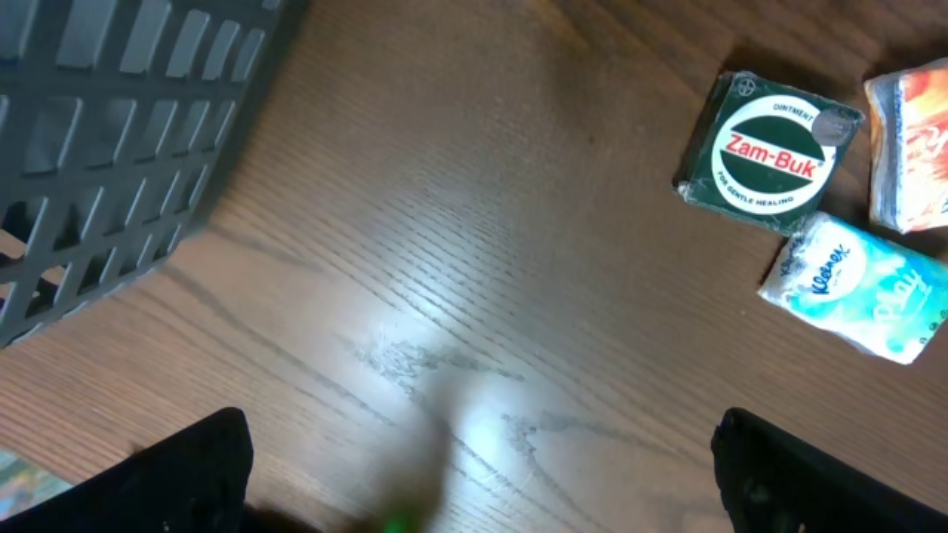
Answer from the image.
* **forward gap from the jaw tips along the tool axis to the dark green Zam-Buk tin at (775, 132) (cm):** 16.1
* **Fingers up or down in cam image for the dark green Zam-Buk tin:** up
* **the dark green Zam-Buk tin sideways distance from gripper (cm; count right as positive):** 14.2
